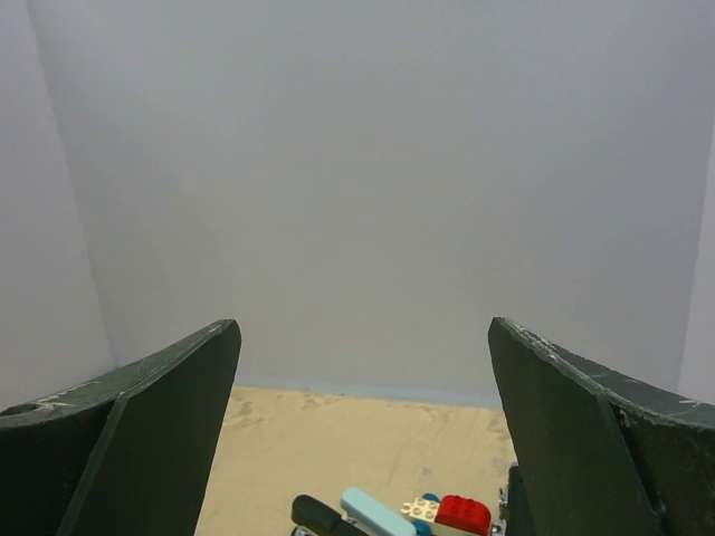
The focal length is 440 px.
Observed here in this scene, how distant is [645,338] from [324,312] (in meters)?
0.56

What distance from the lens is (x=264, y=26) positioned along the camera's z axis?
29.17 inches

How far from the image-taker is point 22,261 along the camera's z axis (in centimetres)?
85.9

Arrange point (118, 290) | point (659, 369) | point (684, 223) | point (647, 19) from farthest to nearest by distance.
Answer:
1. point (118, 290)
2. point (659, 369)
3. point (684, 223)
4. point (647, 19)

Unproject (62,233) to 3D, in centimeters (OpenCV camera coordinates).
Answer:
(-65.5, -8.8, 93.6)

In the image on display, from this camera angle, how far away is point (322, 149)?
2.536 ft

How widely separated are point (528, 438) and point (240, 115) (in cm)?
80.7

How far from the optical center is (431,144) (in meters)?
0.72

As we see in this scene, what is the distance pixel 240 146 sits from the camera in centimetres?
81.5

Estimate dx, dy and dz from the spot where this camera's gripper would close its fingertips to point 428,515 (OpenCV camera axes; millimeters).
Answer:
(77, 276, 384)

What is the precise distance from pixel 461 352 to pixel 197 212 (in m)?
0.58

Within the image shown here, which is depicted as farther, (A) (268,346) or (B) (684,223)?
(A) (268,346)

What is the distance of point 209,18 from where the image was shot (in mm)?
763

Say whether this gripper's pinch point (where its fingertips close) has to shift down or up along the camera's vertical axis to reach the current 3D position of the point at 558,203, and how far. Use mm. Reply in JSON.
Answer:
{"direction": "up", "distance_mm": 131}

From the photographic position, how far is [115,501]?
0.255 ft

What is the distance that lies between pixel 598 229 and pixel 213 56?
2.362ft

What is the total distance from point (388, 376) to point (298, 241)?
0.32 m

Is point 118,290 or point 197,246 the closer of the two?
point 197,246

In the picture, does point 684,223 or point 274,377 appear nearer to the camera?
point 684,223

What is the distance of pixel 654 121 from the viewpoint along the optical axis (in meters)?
0.63

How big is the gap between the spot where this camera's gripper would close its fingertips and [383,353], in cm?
71.8

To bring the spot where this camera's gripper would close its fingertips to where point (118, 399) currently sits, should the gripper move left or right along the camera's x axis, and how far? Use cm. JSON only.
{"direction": "left", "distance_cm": 4.4}

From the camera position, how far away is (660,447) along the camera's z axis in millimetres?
63

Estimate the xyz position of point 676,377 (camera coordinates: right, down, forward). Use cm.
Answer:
(51.2, 17.0, 71.7)

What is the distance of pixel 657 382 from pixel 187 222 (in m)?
0.92

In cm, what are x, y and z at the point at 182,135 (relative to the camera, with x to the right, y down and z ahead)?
(-35.4, -26.8, 84.2)

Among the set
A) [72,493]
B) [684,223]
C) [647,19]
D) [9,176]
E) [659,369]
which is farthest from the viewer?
[9,176]
